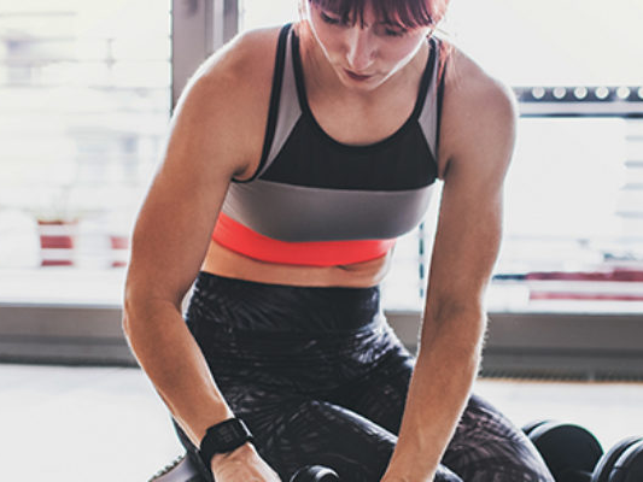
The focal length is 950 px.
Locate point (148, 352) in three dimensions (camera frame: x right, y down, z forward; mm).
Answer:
(-168, 110, 956)

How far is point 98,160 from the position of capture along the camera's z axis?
2.51 metres

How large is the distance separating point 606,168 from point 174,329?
5.06 ft

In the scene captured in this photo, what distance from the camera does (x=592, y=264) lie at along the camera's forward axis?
2264mm

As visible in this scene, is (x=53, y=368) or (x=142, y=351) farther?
(x=53, y=368)

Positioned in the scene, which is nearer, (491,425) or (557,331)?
(491,425)

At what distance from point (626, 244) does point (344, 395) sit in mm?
1254

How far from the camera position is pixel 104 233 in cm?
253

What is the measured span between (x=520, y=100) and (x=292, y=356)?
4.28ft

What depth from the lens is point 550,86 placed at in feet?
7.40

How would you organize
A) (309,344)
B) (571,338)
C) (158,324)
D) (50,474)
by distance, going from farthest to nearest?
(571,338), (50,474), (309,344), (158,324)

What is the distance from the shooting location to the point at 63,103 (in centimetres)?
253

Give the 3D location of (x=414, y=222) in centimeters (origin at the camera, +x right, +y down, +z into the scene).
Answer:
(12, -2, 119)

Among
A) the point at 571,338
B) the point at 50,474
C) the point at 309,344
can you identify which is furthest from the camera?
the point at 571,338

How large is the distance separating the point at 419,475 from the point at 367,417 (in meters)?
0.24

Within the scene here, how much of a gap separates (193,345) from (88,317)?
1529 millimetres

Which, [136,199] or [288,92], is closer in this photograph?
[288,92]

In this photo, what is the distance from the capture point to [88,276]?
2.54m

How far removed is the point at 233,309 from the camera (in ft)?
3.96

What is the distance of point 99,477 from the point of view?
141 centimetres

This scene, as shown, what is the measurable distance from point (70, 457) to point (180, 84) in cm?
109

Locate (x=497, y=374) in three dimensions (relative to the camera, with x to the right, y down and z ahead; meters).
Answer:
(0.41, 0.31, 2.18)

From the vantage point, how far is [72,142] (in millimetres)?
2530
